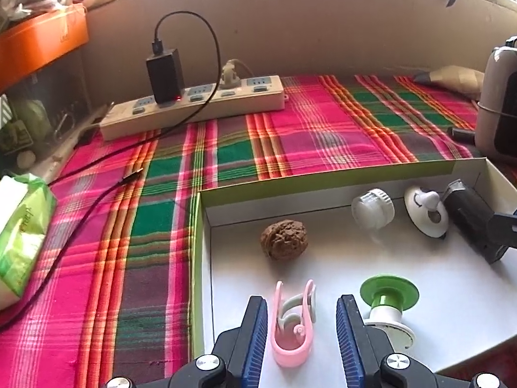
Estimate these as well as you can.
Query: Camera directions only: what left/right, up/down and forward/back move takes the pink clip located at (290, 333) to the walnut located at (285, 240)?
a. left by 0.2 inches / down by 1.8 inches / forward by 1.3 inches
b. left by 0.2 inches / up by 1.8 inches / forward by 1.3 inches
Result: b
Query: Based on the photo, is the walnut too wide to grip with fingers that open to 2.2 inches?
a. Yes
b. No
Result: b
